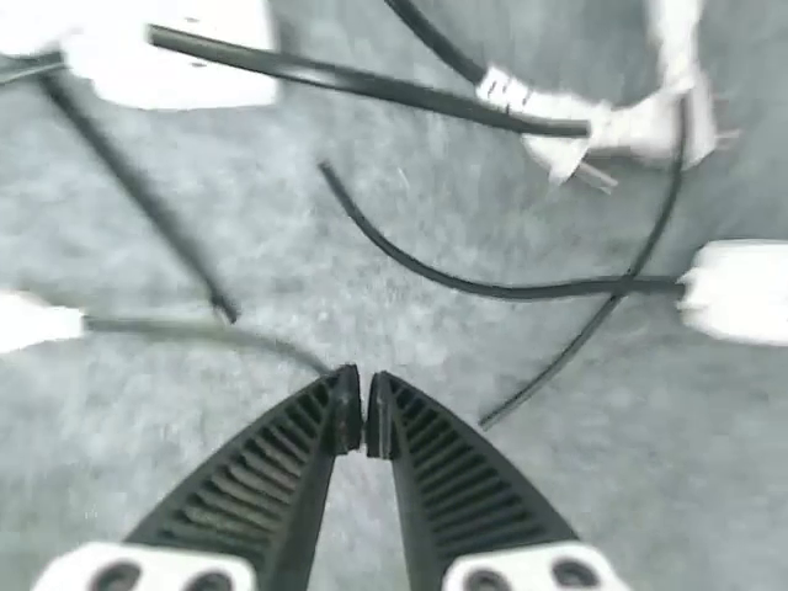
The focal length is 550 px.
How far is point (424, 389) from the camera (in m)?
0.203
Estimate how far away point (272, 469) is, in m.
0.093
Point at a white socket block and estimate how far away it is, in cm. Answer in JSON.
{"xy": [739, 291], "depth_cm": 17.0}
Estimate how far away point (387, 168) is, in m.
0.185
